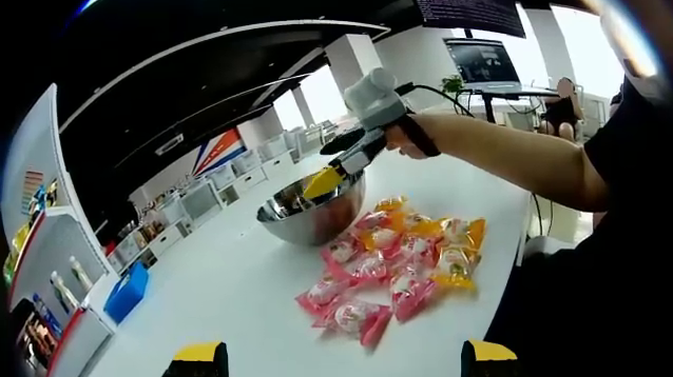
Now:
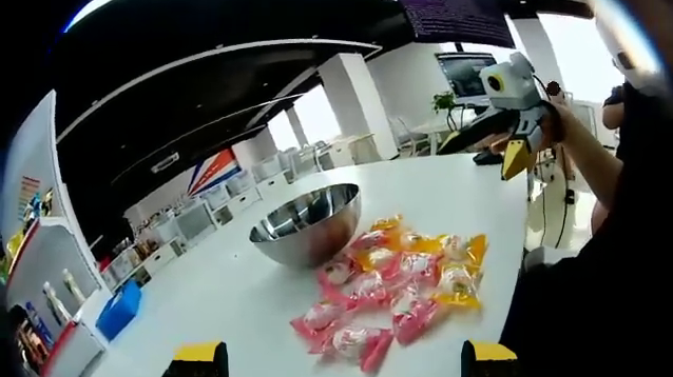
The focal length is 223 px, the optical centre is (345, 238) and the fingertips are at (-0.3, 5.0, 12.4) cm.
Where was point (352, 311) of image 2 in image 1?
[354, 287]
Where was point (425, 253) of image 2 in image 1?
[425, 235]
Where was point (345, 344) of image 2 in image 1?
[346, 319]
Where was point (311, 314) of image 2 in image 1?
[315, 290]
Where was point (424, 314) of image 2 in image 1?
[422, 292]
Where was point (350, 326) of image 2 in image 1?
[352, 302]
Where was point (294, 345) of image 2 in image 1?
[298, 320]
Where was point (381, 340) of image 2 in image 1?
[380, 316]
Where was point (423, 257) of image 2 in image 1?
[423, 239]
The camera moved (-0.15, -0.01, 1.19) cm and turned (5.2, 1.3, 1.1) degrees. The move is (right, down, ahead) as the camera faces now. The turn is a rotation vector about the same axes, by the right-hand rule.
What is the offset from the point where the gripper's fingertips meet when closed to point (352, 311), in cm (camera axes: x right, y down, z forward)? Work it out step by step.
In image 1: (354, 287)
Lens distortion: small
Corrected for the turn = (354, 287) rotated by (-5.2, -1.3, -1.1) degrees = (350, 309)
Shift in x = 350 − 352 = -2 px, too small to triangulate
Depth by eye ≈ 23.7 cm
Right of the camera ≈ 0.8 cm
Down from the camera ≈ 8.1 cm
From the fingertips = (right, down, depth) − fingertips = (0.8, 8.1, 23.7) − (-0.3, 5.0, 12.4) = (1.1, 3.1, 11.3) cm
If I closed now, would that point be between the fingertips? no
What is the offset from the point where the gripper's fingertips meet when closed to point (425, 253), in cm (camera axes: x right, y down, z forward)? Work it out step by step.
In image 1: (425, 235)
Lens distortion: small
Corrected for the turn = (425, 235) rotated by (-5.2, -1.3, -1.1) degrees = (420, 254)
Shift in x = 420 − 425 = -5 px, too small to triangulate
Depth by eye ≈ 26.9 cm
Right of the camera ≈ 10.2 cm
Down from the camera ≈ 1.9 cm
From the fingertips = (right, down, depth) − fingertips = (10.2, 1.9, 26.9) − (-0.3, 5.0, 12.4) = (10.5, -3.1, 14.5) cm
If I closed now, would that point be between the fingertips? no
